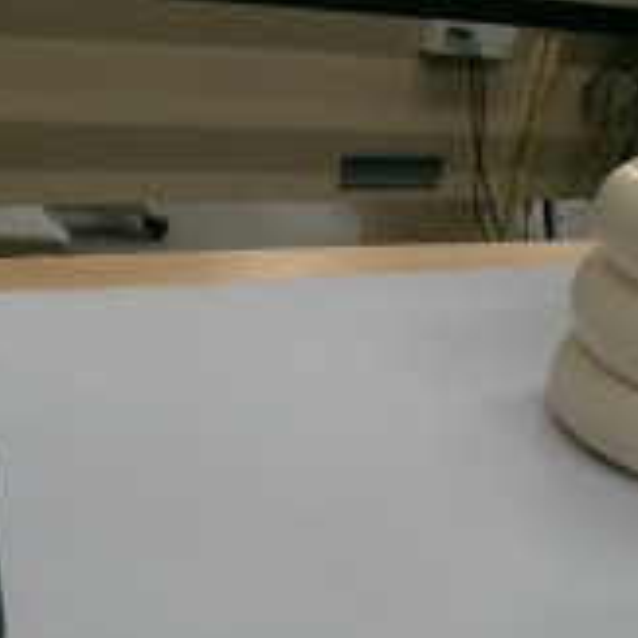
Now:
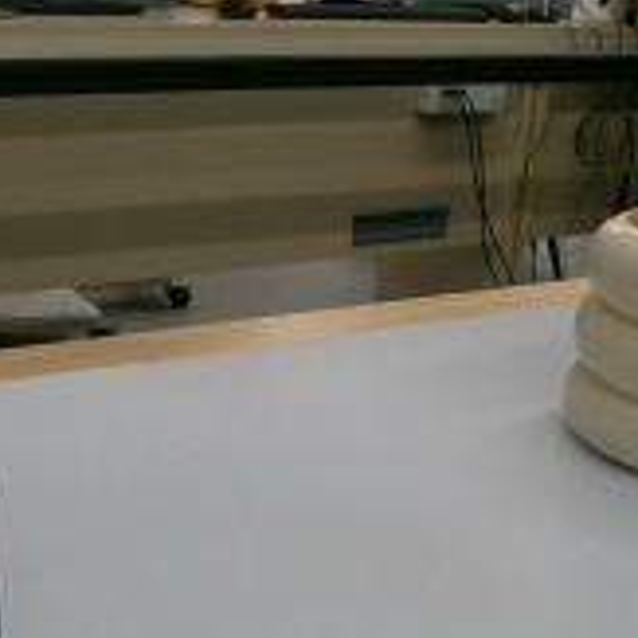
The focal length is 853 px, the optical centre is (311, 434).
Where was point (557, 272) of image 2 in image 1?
[550, 236]
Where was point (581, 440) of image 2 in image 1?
[564, 427]
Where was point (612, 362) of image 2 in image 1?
[612, 336]
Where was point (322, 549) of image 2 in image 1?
[232, 542]
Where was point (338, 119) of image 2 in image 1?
[335, 50]
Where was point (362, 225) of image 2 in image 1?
[351, 167]
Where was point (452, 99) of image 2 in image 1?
[457, 41]
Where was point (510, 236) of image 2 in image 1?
[505, 195]
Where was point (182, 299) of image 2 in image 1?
[159, 230]
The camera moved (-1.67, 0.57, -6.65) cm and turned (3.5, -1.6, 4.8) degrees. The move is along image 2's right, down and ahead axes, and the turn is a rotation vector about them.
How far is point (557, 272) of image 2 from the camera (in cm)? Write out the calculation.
Match in image 1: (550, 236)
Lens distortion: small
Corrected for the turn = (550, 236) rotated by (-3.5, 1.6, -4.8) degrees = (557, 269)
Disparity in y = 269 - 272 = -3 px, too small to triangulate
Depth by eye ≈ 184.8 cm
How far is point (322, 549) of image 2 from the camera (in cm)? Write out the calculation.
Match in image 1: (232, 542)
Lens distortion: small
Corrected for the turn = (232, 542) rotated by (-3.5, 1.6, -4.8) degrees = (267, 600)
Disparity in x = 267 - 322 = -55 px
Pixels from centre = 267 - 311 = -44 px
Depth = (focal length × move right - pixels from centre × move ahead) / disparity = (853 × (-1.67) - (-44) × (-6.65)) / (-55) = (-1424.51 - 292.6) / (-55) = -1717.11 / (-55) = 31.2 cm
